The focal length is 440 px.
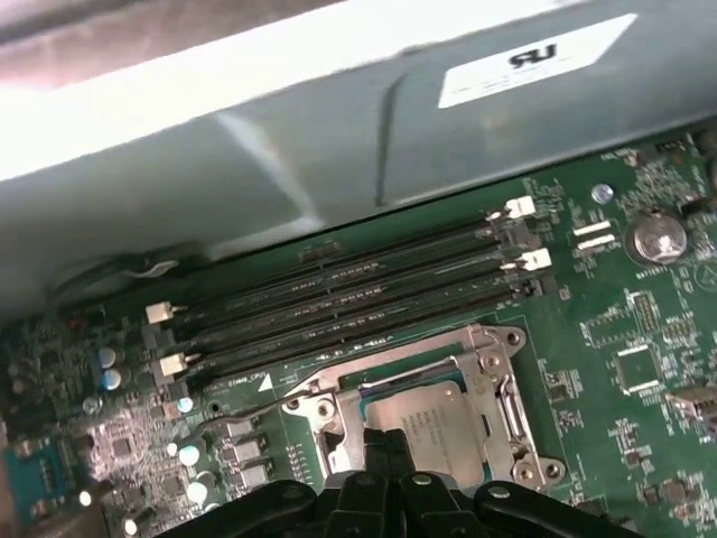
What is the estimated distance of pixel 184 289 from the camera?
18.5cm

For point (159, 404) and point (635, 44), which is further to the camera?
point (159, 404)

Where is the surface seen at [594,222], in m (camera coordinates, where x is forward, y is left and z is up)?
(0.182, -0.097, 0.021)

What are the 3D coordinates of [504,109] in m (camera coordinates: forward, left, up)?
(0.097, -0.032, 0.036)

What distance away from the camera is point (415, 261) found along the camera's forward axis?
7.10 inches

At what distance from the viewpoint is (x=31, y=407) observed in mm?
178

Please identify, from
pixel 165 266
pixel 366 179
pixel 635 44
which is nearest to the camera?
pixel 635 44

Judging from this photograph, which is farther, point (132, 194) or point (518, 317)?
point (518, 317)

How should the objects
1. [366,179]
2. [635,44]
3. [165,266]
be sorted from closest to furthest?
[635,44] → [366,179] → [165,266]

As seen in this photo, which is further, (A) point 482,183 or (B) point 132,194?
(A) point 482,183

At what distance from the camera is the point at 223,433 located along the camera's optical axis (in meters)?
0.182

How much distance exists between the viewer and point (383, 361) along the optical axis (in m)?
0.180

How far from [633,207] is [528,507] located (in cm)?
13.9

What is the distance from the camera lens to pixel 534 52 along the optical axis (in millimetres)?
71

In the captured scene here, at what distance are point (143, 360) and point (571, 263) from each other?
18.2 centimetres

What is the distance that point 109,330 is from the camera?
0.186 m

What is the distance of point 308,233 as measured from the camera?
0.604ft

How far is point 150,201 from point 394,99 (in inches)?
2.41

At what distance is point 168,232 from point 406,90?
3.62 inches

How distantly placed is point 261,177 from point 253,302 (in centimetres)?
8.9

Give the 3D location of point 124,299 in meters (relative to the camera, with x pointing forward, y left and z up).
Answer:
(0.186, 0.099, -0.011)

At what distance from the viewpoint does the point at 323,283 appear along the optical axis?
0.182m

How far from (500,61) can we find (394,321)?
12.0 centimetres
